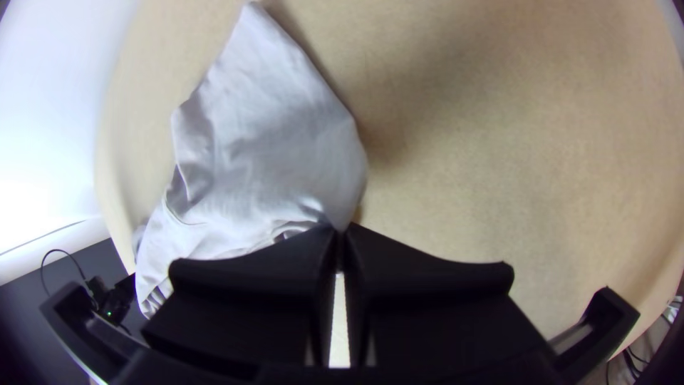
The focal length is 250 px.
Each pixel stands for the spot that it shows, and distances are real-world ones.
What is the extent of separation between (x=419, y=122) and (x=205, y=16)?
0.204m

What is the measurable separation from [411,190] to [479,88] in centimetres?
6.8

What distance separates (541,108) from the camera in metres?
0.096

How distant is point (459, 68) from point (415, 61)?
2.4 centimetres

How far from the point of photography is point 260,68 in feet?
0.485

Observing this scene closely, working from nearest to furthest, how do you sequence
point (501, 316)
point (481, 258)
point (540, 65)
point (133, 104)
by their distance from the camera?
point (501, 316)
point (540, 65)
point (481, 258)
point (133, 104)

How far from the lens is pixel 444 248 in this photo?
13.1 cm

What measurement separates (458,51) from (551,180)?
8.9 cm

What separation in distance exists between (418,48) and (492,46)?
0.042 m

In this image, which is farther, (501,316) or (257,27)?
(257,27)

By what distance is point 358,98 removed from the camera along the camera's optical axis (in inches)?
5.28

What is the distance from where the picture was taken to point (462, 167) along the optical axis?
0.120 metres

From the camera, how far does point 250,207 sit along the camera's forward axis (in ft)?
0.519

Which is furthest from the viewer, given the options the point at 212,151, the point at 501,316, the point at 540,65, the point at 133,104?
the point at 133,104

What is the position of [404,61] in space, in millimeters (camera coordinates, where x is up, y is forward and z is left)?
(54, 121, -34)

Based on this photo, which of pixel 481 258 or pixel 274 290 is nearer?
pixel 274 290

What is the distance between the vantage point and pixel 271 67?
0.144 m

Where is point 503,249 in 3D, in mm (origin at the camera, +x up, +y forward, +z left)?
(-52, 117, -98)

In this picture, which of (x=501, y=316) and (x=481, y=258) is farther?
(x=481, y=258)

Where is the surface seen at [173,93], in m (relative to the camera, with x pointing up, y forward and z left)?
(0.071, 0.202, 0.172)

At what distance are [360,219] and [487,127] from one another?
92 mm

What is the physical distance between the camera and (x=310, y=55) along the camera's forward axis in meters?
0.139

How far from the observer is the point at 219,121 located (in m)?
0.170
